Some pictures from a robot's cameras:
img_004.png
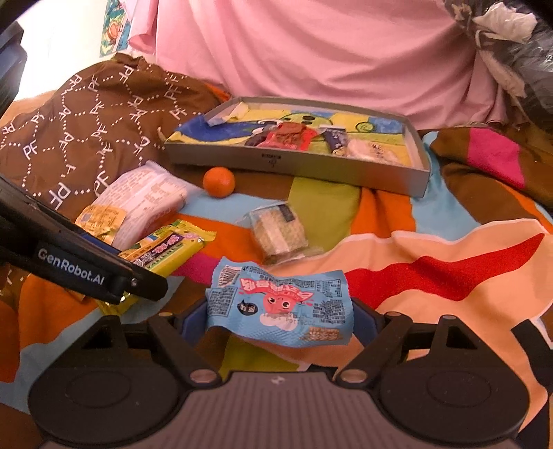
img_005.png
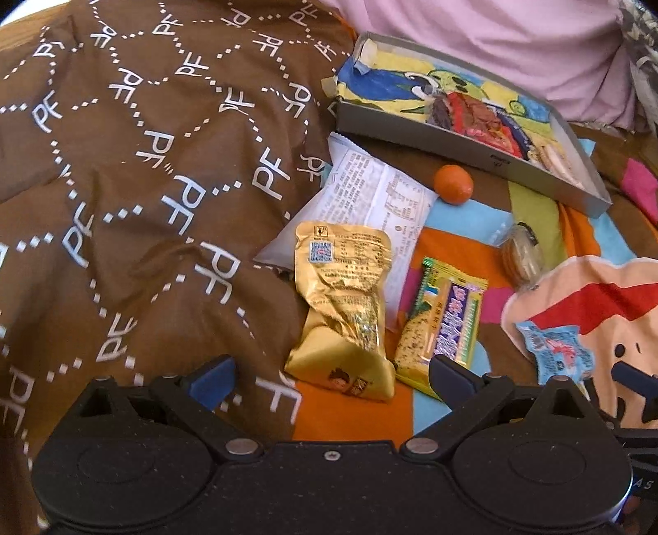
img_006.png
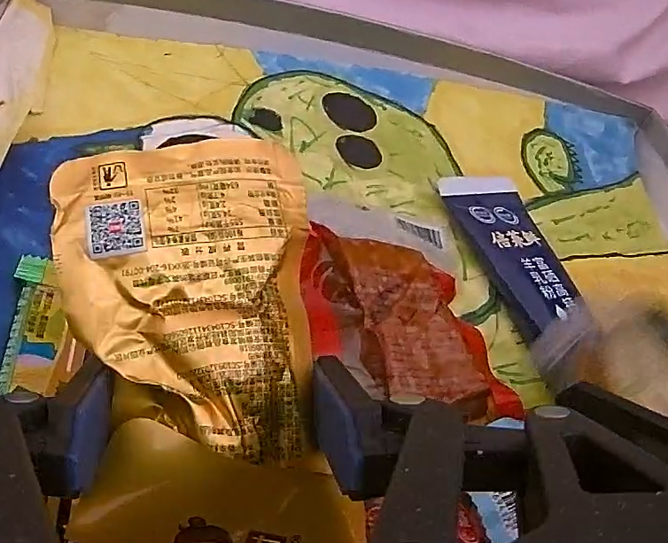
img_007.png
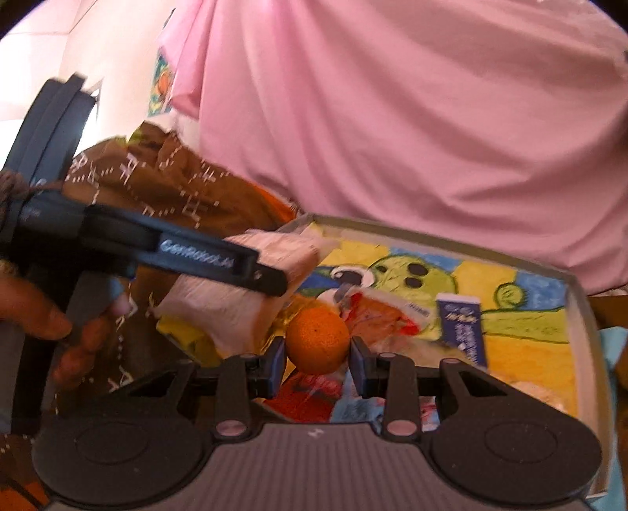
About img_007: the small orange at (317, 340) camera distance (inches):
5.0
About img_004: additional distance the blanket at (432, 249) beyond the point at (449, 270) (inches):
1.2
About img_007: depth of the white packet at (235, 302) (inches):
7.4
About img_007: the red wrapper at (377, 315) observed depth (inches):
8.9
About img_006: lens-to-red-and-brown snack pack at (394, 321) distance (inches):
7.8
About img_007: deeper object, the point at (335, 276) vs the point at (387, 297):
point at (335, 276)
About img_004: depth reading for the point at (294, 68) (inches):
17.6
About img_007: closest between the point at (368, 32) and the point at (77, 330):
point at (77, 330)
